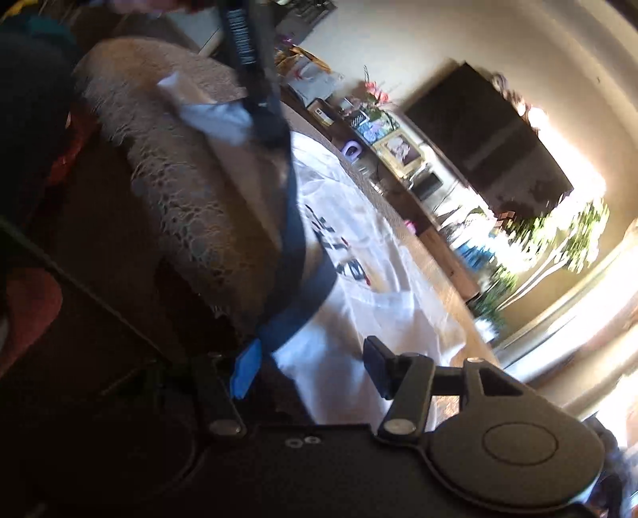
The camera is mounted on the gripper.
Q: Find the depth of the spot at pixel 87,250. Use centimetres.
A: around 12.2 cm
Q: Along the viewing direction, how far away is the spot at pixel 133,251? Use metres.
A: around 0.146 m
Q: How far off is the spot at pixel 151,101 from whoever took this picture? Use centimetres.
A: around 20.6 cm
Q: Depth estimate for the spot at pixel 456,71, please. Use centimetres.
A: around 153.3 cm
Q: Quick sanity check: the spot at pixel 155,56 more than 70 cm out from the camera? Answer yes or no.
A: no
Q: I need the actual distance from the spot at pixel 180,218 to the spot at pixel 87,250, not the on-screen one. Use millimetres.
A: around 63 mm
